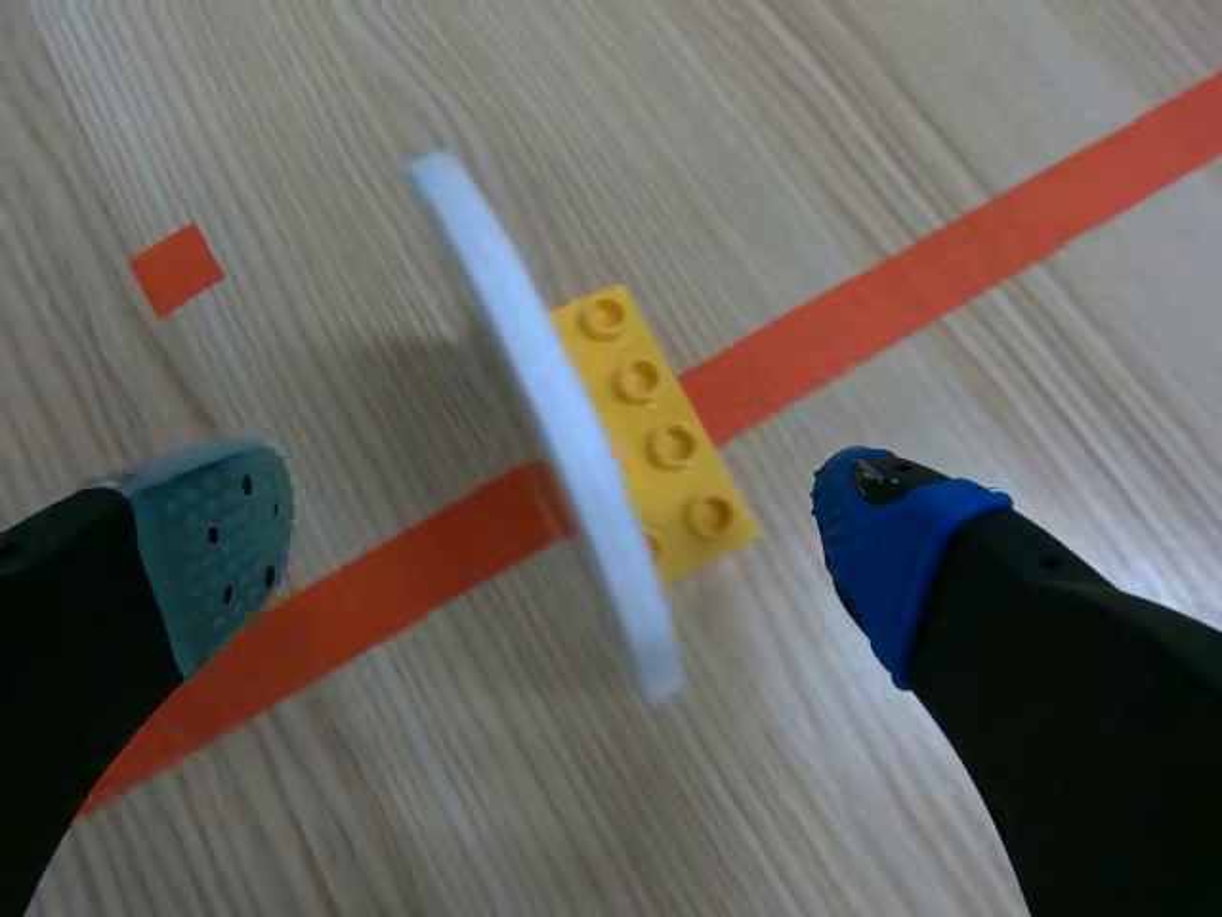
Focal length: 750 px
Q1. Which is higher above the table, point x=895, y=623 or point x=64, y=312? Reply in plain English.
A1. The one that's higher is point x=895, y=623.

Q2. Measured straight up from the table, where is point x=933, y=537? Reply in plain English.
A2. Point x=933, y=537 is 0.083 m above the table.

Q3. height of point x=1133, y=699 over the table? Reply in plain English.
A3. Relative to the table, the height of point x=1133, y=699 is 0.106 m.

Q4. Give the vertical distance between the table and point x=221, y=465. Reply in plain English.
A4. Measured up from the table, point x=221, y=465 is at 0.076 m.

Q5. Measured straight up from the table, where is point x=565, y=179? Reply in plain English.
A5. Relative to the table, the height of point x=565, y=179 is 0.000 m.

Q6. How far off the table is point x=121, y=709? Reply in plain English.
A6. Point x=121, y=709 is 0.082 m above the table.

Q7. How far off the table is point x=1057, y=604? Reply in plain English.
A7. Measured up from the table, point x=1057, y=604 is at 0.099 m.

